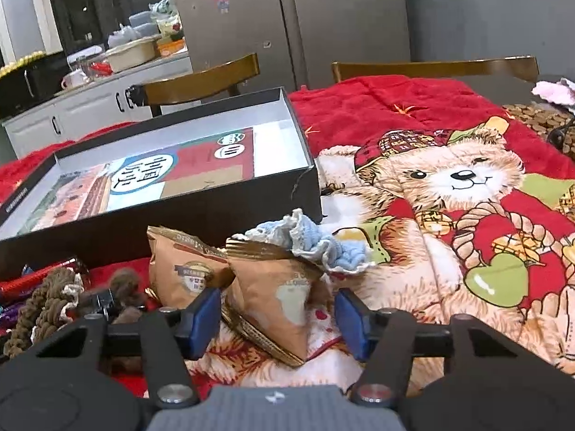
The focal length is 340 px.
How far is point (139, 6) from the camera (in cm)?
177.8
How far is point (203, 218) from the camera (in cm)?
21.1
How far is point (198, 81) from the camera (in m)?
1.05
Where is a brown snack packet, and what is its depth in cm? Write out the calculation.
Position in the image: (271, 288)
Edge pixels: (261, 332), (276, 246)
Size in the image = √((276 - 261)² + (332 - 246)²) = 87 px
Real size ≈ 3.5 cm
Depth = focal length · real size / size in the image = 340 · 3.5 / 87 = 13.7 cm
